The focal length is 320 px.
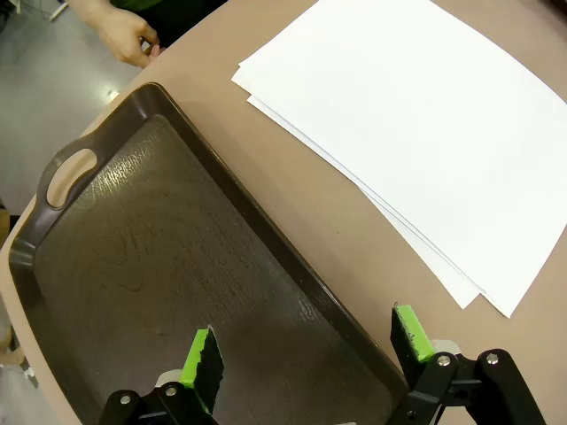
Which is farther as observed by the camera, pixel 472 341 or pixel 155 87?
pixel 155 87

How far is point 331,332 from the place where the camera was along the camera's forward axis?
22.8 cm

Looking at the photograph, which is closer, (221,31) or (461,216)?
(461,216)

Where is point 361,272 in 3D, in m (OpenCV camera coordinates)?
(0.060, 0.042, 0.237)

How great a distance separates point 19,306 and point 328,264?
0.382 meters

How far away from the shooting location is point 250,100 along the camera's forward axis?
27.4 cm

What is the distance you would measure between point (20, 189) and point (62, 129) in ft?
1.526

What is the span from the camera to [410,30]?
0.850 feet

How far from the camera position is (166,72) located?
0.971 feet

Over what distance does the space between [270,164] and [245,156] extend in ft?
0.075

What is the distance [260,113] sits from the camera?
27.0 cm

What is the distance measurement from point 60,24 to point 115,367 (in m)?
2.594

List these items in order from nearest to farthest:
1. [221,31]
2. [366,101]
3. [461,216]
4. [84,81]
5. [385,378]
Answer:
[385,378], [461,216], [366,101], [221,31], [84,81]

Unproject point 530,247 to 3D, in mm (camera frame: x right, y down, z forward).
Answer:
(209, 26, 214)

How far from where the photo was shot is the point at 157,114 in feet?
0.926

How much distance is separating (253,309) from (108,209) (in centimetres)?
16.8

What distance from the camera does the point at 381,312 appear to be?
9.05 inches

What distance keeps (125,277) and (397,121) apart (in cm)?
27.4

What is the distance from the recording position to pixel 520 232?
21.8 cm

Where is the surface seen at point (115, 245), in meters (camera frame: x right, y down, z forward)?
(-0.155, 0.026, 0.269)

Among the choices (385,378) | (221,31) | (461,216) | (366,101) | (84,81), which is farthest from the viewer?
(84,81)

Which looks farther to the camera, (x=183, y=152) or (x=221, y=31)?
(x=221, y=31)

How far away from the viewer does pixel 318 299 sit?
231 mm
